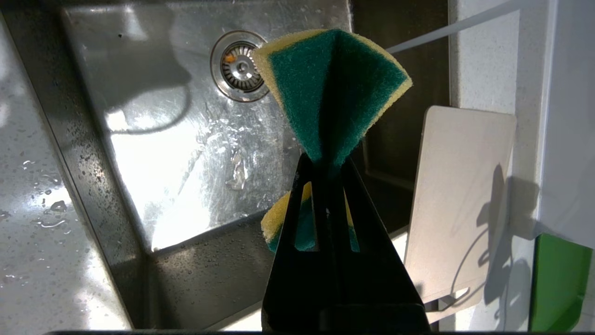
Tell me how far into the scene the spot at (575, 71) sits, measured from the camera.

About 49 cm.

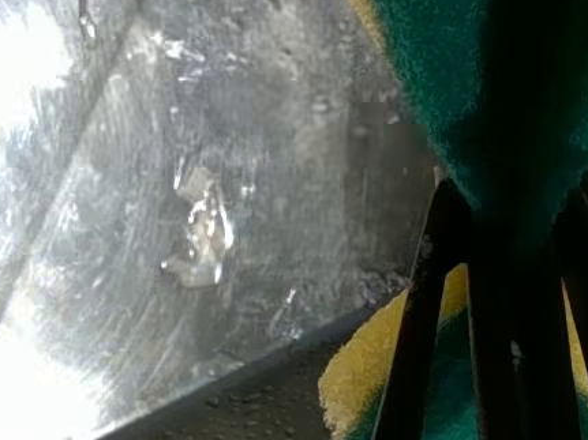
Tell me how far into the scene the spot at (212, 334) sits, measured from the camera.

About 48 cm.

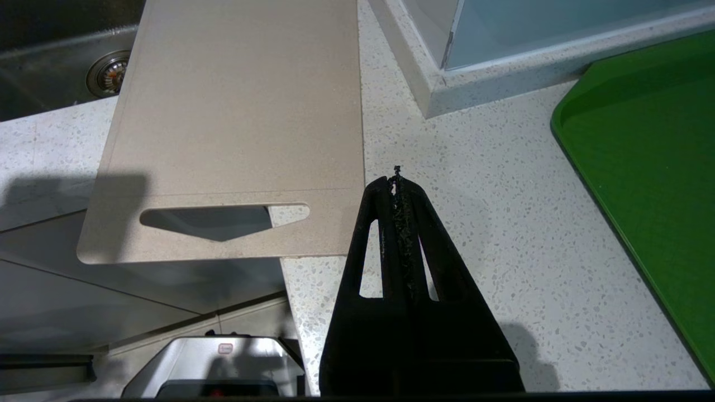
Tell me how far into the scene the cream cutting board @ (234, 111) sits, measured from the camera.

About 37 cm.

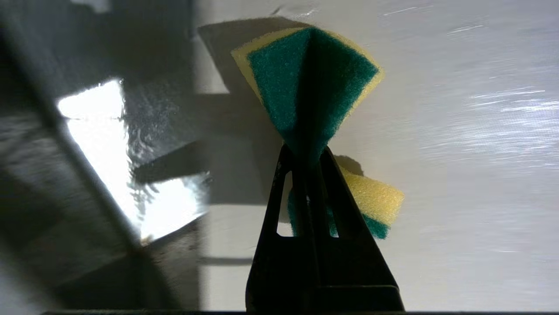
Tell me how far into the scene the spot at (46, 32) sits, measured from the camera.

About 27 cm.

